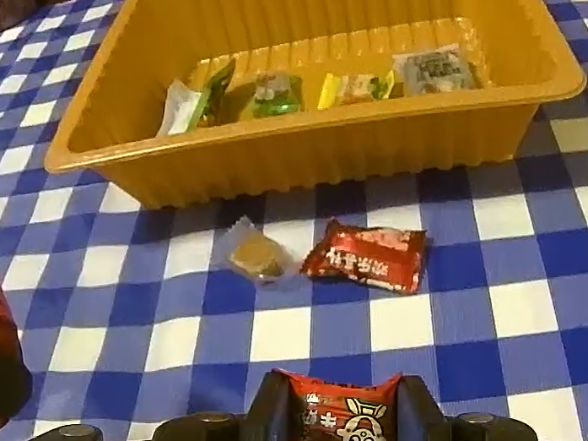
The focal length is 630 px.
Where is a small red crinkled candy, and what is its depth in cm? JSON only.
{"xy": [369, 254], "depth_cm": 29.3}
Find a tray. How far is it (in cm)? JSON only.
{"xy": [337, 7], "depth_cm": 43.5}
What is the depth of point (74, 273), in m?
0.337
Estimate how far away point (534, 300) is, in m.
0.273
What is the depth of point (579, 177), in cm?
31.7
